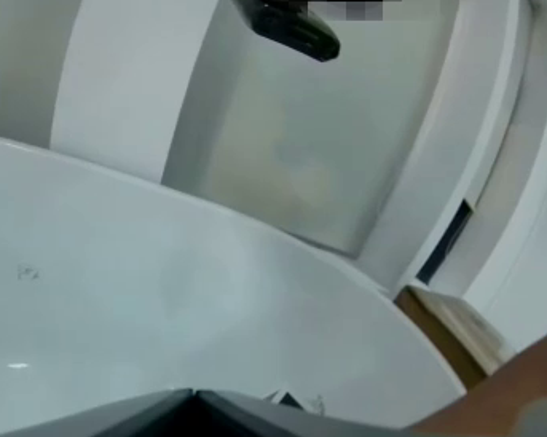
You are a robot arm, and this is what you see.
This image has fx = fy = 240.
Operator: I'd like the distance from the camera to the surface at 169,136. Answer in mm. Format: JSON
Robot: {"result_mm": 385}
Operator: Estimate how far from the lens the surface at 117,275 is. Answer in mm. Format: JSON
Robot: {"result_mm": 345}
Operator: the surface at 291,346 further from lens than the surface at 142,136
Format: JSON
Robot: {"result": true}
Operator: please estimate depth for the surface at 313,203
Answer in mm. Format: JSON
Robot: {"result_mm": 818}
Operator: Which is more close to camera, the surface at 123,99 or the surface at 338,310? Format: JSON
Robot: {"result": "surface at 123,99"}
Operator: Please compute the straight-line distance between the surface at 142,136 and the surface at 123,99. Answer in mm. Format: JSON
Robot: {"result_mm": 67}
